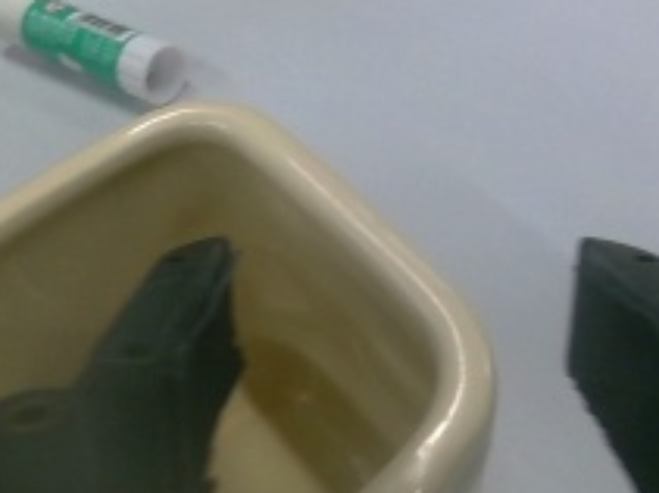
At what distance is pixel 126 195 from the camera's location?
124mm

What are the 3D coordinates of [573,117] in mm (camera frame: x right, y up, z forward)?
(89, 47, 245)

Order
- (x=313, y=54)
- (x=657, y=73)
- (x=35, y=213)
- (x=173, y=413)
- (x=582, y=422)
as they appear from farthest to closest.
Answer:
(x=313, y=54) > (x=657, y=73) > (x=582, y=422) > (x=35, y=213) > (x=173, y=413)

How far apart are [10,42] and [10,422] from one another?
0.273 m

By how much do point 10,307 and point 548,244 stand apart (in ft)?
0.523

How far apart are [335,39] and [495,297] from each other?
0.448 ft

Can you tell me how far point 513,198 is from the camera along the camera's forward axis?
229 mm

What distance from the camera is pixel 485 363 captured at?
0.087 meters

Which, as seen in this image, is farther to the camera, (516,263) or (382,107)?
(382,107)

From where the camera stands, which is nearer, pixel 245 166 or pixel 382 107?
pixel 245 166

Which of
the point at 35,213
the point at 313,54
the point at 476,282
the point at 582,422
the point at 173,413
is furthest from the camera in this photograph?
the point at 313,54

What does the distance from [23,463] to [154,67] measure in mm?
225

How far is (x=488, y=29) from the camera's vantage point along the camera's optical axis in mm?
276

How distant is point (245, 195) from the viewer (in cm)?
12.8

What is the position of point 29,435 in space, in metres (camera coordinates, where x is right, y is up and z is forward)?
(-0.029, -0.018, 0.065)

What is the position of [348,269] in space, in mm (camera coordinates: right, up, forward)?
(3, -4, 110)

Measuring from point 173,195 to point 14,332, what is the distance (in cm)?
3.7

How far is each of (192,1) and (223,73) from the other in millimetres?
54

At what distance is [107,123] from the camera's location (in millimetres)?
275

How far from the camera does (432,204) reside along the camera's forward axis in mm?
232

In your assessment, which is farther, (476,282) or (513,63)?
(513,63)

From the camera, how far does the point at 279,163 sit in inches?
4.45

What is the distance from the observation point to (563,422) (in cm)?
18.6
